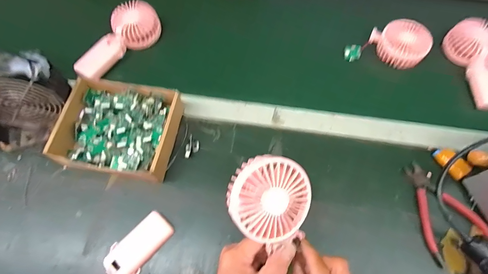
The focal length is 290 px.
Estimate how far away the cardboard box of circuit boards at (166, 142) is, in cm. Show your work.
Edges: (57, 119), (176, 139)
Physical size ≈ 18.9 cm
Apparent size = √((176 − 57)² + (139 − 119)²) = 121 px
Depth = focal length × physical size ÷ apparent size = 290 × 18.9 ÷ 121 = 45.3 cm
